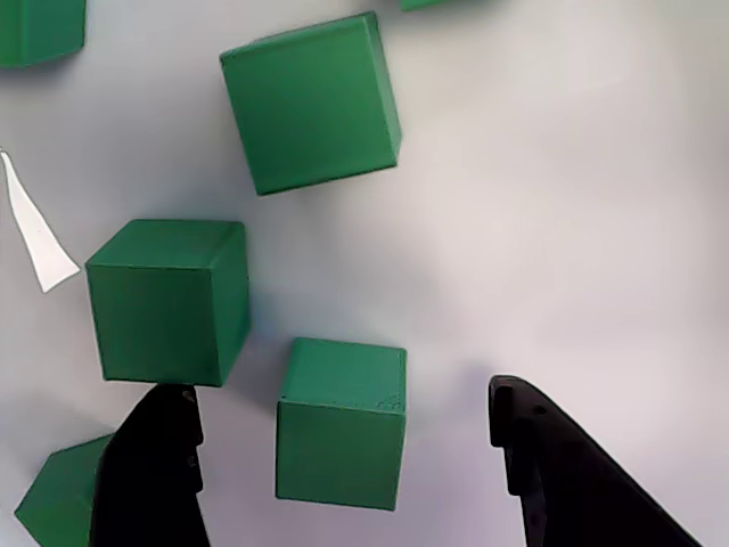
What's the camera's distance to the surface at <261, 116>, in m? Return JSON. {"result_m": 0.080}
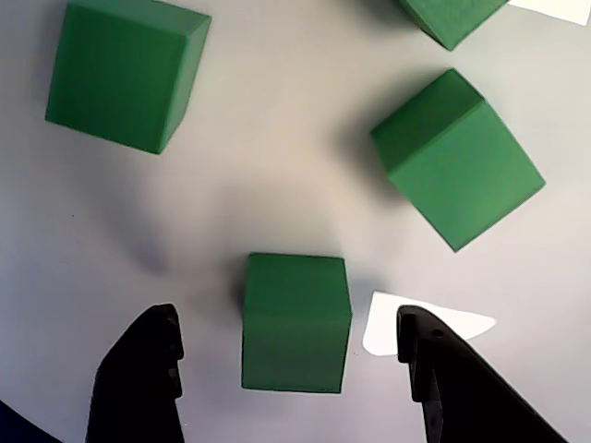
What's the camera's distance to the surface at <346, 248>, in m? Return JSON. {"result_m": 0.117}
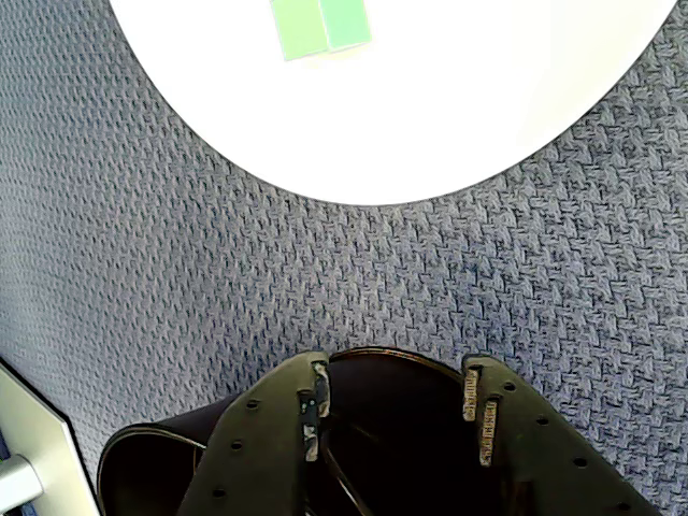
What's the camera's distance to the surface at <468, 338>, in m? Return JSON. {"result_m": 0.201}
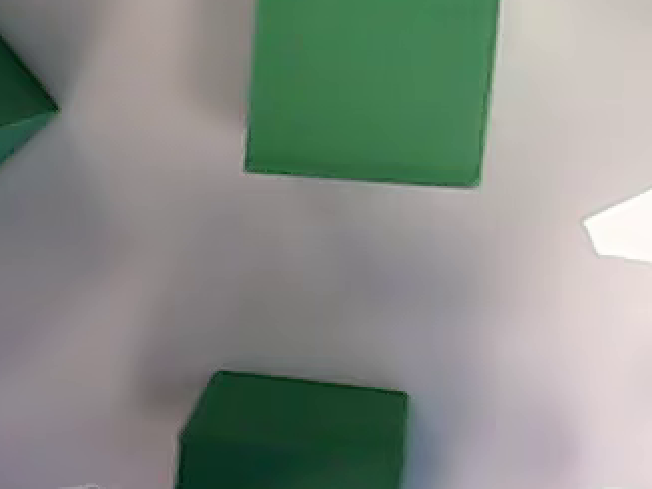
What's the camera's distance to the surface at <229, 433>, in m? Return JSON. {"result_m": 0.115}
